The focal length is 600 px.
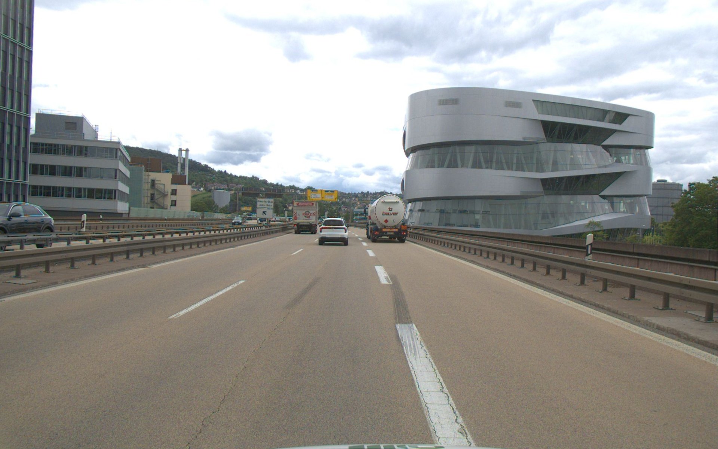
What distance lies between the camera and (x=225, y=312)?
1014 cm

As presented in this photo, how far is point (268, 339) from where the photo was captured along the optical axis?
7.91 metres

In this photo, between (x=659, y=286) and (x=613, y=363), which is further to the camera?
(x=659, y=286)

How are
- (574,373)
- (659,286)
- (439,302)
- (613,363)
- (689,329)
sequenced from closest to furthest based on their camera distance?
(574,373), (613,363), (689,329), (659,286), (439,302)

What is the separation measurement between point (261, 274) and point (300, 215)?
4881 cm

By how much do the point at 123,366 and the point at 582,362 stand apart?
4.98m

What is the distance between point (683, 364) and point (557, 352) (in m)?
1.36

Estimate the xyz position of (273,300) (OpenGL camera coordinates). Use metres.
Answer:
(-1.78, -1.48, -11.76)

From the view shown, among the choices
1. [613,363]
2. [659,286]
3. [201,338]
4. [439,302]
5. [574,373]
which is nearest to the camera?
[574,373]

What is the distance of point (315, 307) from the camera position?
36.1 feet

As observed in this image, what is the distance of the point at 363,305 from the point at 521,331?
3430mm

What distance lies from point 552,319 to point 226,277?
929cm

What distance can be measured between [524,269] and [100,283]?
12.3 m

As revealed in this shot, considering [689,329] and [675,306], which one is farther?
[675,306]

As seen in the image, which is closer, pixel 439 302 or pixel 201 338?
pixel 201 338

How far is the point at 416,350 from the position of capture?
7.38 m

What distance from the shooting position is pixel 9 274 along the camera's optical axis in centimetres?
1431

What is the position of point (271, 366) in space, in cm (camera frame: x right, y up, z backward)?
(-100, -149, -650)

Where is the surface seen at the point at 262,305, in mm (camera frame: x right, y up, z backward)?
(-1858, -1471, -10951)

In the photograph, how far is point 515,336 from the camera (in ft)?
27.4

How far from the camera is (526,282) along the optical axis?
15997 mm

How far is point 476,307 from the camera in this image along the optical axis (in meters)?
11.2

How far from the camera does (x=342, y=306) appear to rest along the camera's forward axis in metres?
11.0
